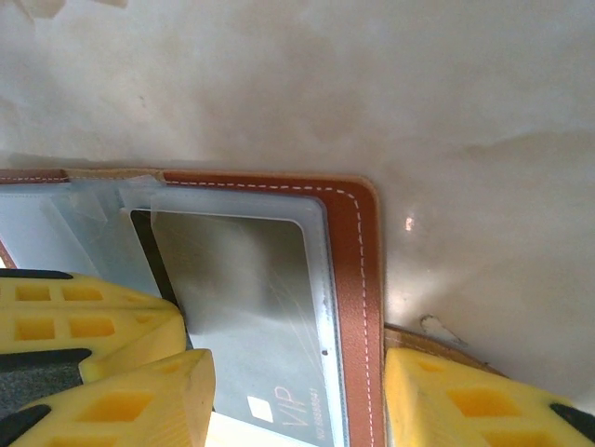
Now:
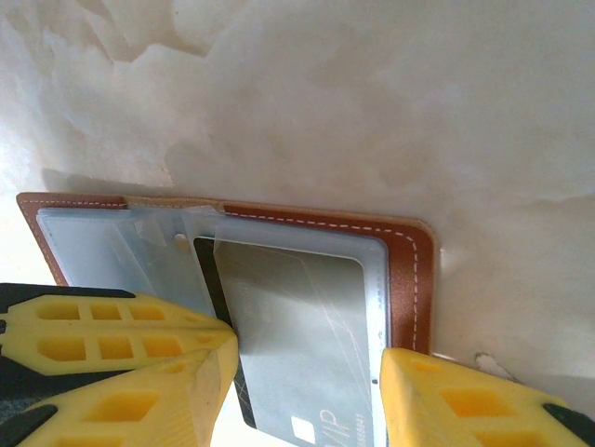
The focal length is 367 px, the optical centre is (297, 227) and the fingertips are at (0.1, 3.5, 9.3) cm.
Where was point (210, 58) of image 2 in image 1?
[130, 8]
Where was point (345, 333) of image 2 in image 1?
[291, 304]
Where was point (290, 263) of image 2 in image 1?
[229, 230]
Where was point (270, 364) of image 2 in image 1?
[221, 343]
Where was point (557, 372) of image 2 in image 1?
[500, 329]
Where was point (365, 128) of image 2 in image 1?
[292, 76]
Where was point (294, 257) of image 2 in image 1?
[232, 224]
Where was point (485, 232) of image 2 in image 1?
[420, 184]
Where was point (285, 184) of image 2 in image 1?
[220, 146]
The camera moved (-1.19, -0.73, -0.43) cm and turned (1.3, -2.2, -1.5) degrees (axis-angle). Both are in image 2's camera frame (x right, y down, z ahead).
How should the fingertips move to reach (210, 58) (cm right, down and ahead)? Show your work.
Match in image 1: (130, 8)
Lens distortion: small
Corrected for the turn = (130, 8) rotated by (-1.3, 2.2, 1.5) degrees = (154, 19)
Disparity in x = 154 - 210 = -56 px
Pixels from centre = 154 - 297 = -143 px
Depth = (focal length * move right - pixels from centre * move ahead) / disparity = (367 * (-1.19) - (-143) * (-0.43)) / (-56) = (-436.73 - 61.49) / (-56) = -498.22 / (-56) = 8.9 cm
Right of the camera = (x - centre x) * depth / focal length = (210 - 297) * 8.9 / 367 = -2.1 cm
Down from the camera = (y - centre y) * depth / focal length = (58 - 227) * 8.9 / 367 = -4.1 cm
From the fingertips = (right, down, depth) - fingertips = (-2.1, -4.1, 8.9) - (0.1, 3.5, 9.3) = (-2.2, -7.6, -0.4) cm
If I closed now, would that point be between the fingertips? no
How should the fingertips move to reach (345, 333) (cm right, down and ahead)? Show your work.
Match in image 1: (291, 304)
Lens distortion: small
Corrected for the turn = (291, 304) rotated by (-1.3, 2.2, 1.5) degrees = (303, 313)
Disparity in x = 303 - 345 = -42 px
Pixels from centre = 303 - 297 = 6 px
Depth = (focal length * move right - pixels from centre * move ahead) / disparity = (367 * (-1.19) - 6 * (-0.43)) / (-42) = (-436.73 - (-2.58)) / (-42) = -434.15 / (-42) = 10.3 cm
Right of the camera = (x - centre x) * depth / focal length = (345 - 297) * 10.3 / 367 = 1.3 cm
Down from the camera = (y - centre y) * depth / focal length = (333 - 227) * 10.3 / 367 = 3.0 cm
From the fingertips = (right, down, depth) - fingertips = (1.3, 3.0, 10.3) - (0.1, 3.5, 9.3) = (1.2, -0.5, 1.0) cm
If I closed now, would that point be between the fingertips? maybe
